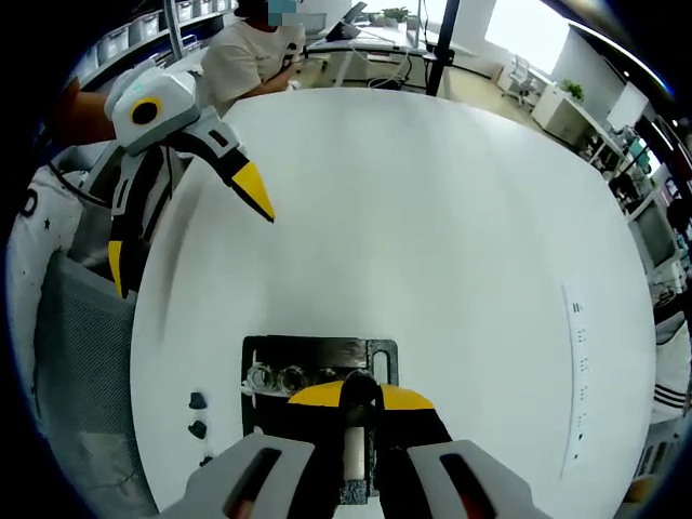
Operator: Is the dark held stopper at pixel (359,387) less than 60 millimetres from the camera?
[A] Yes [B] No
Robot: [B]
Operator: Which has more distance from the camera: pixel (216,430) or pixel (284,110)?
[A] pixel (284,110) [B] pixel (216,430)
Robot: [A]
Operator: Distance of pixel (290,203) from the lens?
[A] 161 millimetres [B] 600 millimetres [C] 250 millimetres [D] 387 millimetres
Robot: [C]
